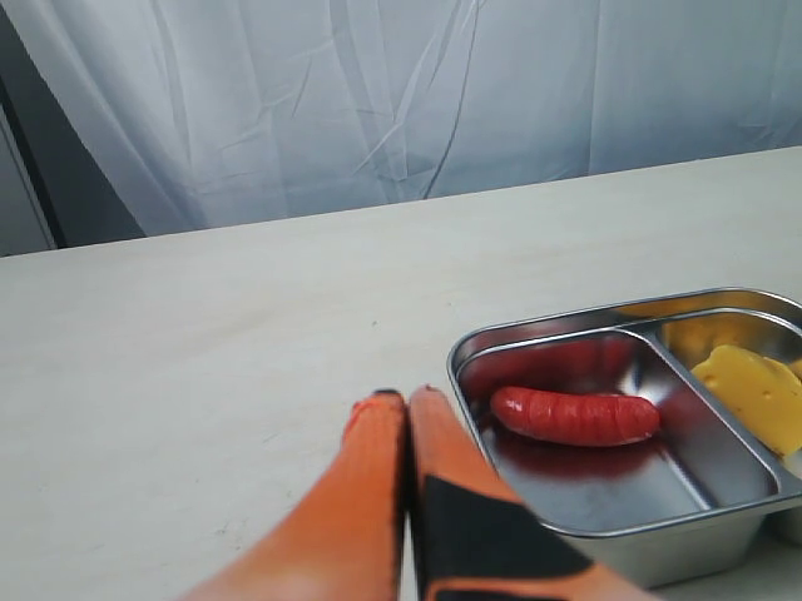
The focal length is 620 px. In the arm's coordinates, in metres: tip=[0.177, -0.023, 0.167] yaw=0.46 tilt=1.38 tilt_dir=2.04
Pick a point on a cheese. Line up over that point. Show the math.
Cheese: at (758, 388)
Where the gripper would land: below the picture
Gap right in the picture ≈ 0.189 m
Gap up in the picture ≈ 0.171 m
Picture right, in the arm's axes = (cos(yaw), sin(yaw)) = (cos(0.46), sin(0.46)) = (0.896, 0.444)
Picture up, in the arm's axes = (-sin(yaw), cos(yaw)) = (-0.444, 0.896)
Move = gap right × picture right + gap up × picture up = 0.189 × (0.896, 0.444) + 0.171 × (-0.444, 0.896) = (0.093, 0.237) m
New position = tip + move = (0.177, -0.023) + (0.093, 0.237) = (0.270, 0.214) m
Length of the move = √(0.093² + 0.237²) = 0.255 m
Already lined up (within 0.02 m)? 0.255 ≥ 0.02, so no
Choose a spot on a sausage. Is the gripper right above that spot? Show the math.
Sausage: at (583, 420)
Where the gripper would land: below the picture
Gap right in the picture ≈ 0.097 m
Gap up in the picture ≈ 0.169 m
Picture right, in the arm's axes = (cos(yaw), sin(yaw)) = (cos(0.46), sin(0.46)) = (0.896, 0.444)
Picture up, in the arm's axes = (-sin(yaw), cos(yaw)) = (-0.444, 0.896)
Move = gap right × picture right + gap up × picture up = 0.097 × (0.896, 0.444) + 0.169 × (-0.444, 0.896) = (0.012, 0.194) m
New position = tip + move = (0.177, -0.023) + (0.012, 0.194) = (0.189, 0.171) m
Length of the move = √(0.012² + 0.194²) = 0.194 m
Lined up (within 0.02 m)? 0.194 ≥ 0.02, so no
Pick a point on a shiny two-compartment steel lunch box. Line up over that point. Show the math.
Shiny two-compartment steel lunch box: at (630, 495)
Where the gripper would land: below the picture
Gap right in the picture ≈ 0.117 m
Gap up in the picture ≈ 0.136 m
Picture right, in the arm's axes = (cos(yaw), sin(yaw)) = (cos(0.46), sin(0.46)) = (0.896, 0.444)
Picture up, in the arm's axes = (-sin(yaw), cos(yaw)) = (-0.444, 0.896)
Move = gap right × picture right + gap up × picture up = 0.117 × (0.896, 0.444) + 0.136 × (-0.444, 0.896) = (0.044, 0.174) m
New position = tip + move = (0.177, -0.023) + (0.044, 0.174) = (0.221, 0.151) m
Length of the move = √(0.044² + 0.174²) = 0.179 m
Already lined up (within 0.02 m)? 0.179 ≥ 0.02, so no
